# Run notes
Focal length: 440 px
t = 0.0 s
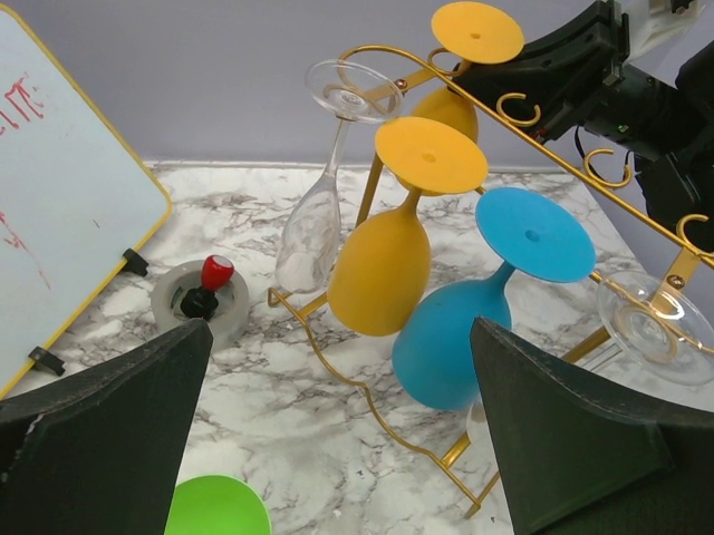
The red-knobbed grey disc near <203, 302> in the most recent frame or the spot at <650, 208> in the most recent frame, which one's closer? the spot at <650, 208> in the most recent frame
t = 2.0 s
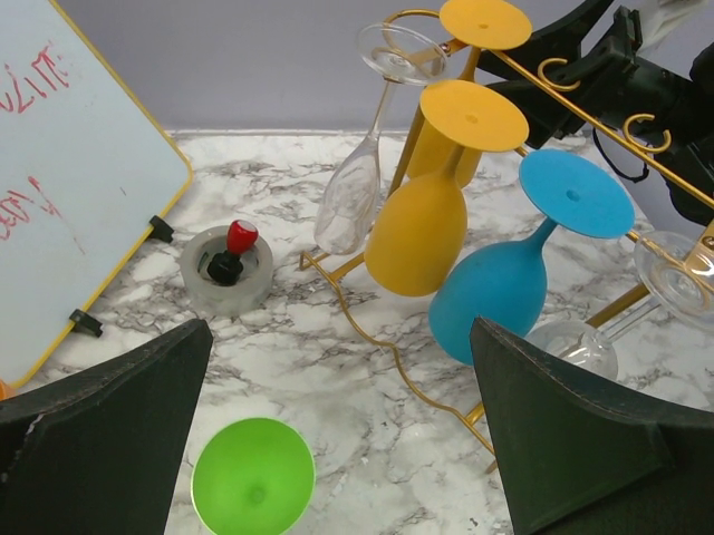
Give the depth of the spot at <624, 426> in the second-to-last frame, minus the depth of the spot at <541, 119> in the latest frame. -31.4 cm
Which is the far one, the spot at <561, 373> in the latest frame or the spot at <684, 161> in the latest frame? the spot at <684, 161> in the latest frame
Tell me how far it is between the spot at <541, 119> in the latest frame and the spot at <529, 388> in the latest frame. 34.3 cm
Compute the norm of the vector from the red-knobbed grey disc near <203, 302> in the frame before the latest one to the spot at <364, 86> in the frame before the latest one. 32.7 cm
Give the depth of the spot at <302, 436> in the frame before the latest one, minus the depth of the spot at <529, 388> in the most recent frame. 38.5 cm
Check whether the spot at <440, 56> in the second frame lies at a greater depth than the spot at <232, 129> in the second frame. no
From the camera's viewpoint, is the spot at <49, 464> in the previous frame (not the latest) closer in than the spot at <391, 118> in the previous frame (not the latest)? yes
